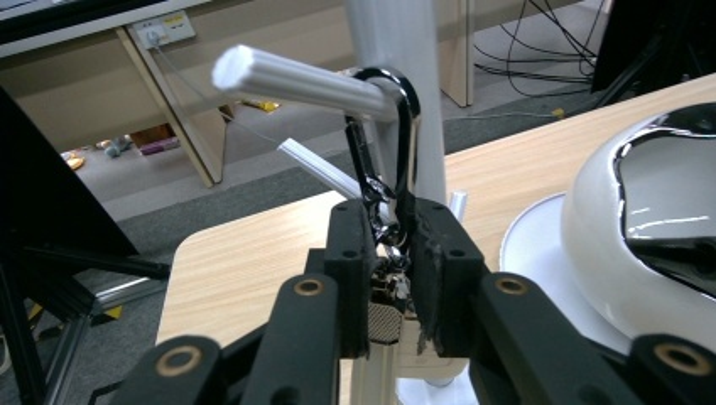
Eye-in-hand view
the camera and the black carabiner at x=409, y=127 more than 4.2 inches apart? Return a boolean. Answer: false
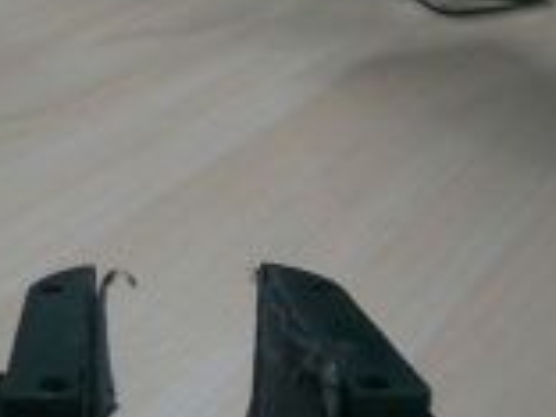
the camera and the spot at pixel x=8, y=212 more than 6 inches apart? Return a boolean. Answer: true
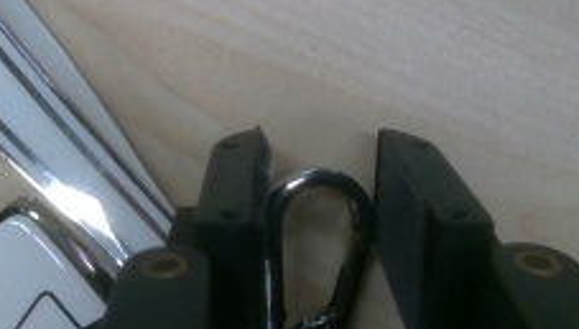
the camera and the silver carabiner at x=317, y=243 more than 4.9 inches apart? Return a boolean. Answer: false
